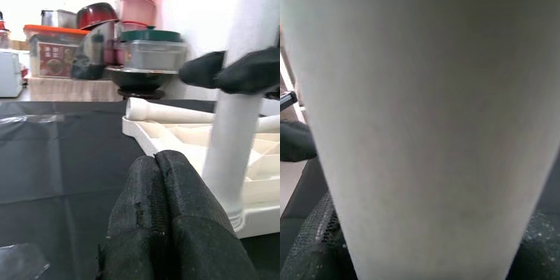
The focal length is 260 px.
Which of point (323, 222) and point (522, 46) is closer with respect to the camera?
point (522, 46)

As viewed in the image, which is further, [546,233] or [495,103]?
[546,233]

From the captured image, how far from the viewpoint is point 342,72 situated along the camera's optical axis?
44 mm

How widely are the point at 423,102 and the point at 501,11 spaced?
0.059 feet

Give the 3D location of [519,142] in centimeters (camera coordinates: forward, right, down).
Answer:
(5.0, 1.9, 0.1)

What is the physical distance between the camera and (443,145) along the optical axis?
49 millimetres

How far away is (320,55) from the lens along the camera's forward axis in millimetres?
43

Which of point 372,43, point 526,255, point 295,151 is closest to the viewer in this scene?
point 372,43

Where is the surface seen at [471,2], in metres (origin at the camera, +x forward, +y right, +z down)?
(0.039, 0.008, -0.020)

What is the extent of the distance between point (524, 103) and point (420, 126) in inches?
0.73

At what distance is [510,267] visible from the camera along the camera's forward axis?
6.5cm

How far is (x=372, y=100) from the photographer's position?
1.78 inches

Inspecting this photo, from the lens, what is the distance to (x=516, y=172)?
5.4cm

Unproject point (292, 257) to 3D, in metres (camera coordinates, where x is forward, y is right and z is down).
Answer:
(0.058, -0.030, 0.028)

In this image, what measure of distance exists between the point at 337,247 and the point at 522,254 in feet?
0.15

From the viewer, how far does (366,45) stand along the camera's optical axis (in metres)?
0.04

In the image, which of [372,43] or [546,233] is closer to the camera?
[372,43]

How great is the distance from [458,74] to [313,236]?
1.97 inches

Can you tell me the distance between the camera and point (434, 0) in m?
0.04

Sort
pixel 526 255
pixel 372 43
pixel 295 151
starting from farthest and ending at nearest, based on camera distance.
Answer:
pixel 295 151 > pixel 526 255 > pixel 372 43

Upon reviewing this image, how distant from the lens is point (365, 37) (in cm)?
4.1

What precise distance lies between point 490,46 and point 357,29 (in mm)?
21
